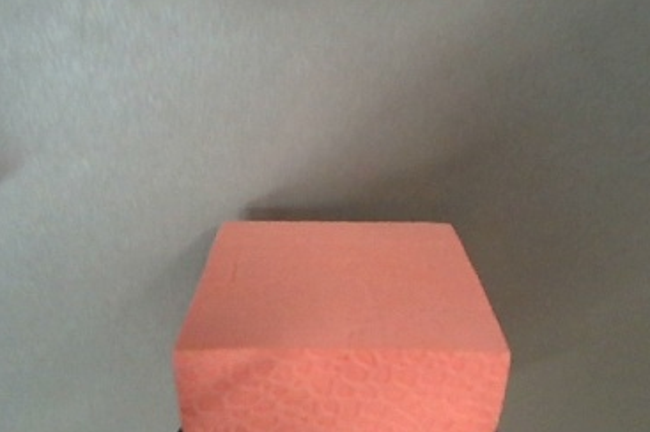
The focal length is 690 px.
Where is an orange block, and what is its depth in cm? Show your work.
Pixel: (340, 353)
Endpoints: (181, 414), (501, 403)
Size in the image = √((501 - 181)² + (414 - 403)²) = 320 px
Physical size ≈ 5.8 cm
Depth = focal length × physical size / size in the image = 690 × 5.8 / 320 = 12.5 cm
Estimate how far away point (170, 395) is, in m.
0.200
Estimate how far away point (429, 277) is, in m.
0.145
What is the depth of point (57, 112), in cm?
17.2
